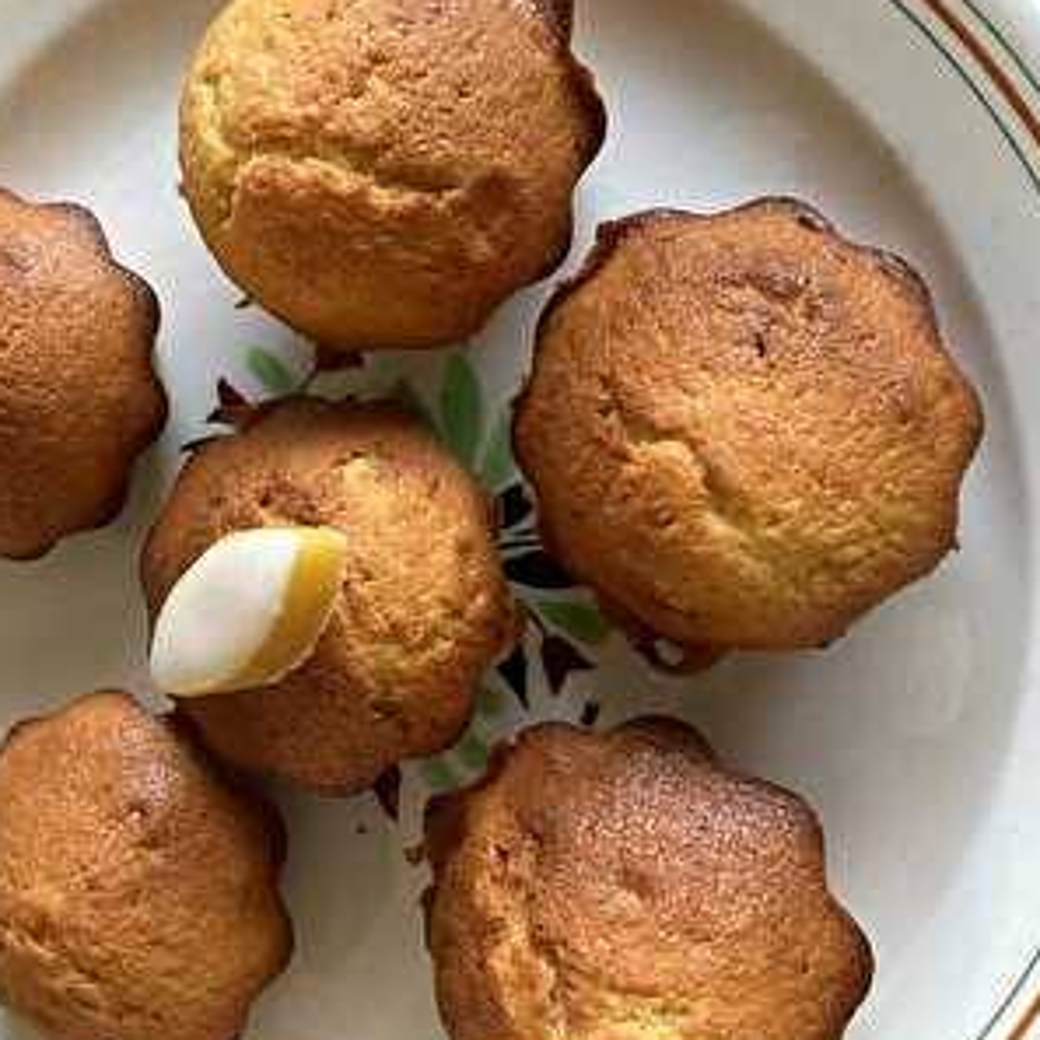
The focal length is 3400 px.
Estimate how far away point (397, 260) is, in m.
0.567
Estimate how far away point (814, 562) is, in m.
0.562
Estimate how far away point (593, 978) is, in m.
0.561
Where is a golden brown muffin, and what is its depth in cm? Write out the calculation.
Location: (744, 425)
Endpoints: (555, 302), (943, 555)
Apparent size = sqrt((943 - 555)^2 + (555 - 302)^2) = 463 px
Real size ≈ 7.7 cm
Depth = focal length * real size / apparent size = 3400 * 7.7 / 463 = 56.5 cm
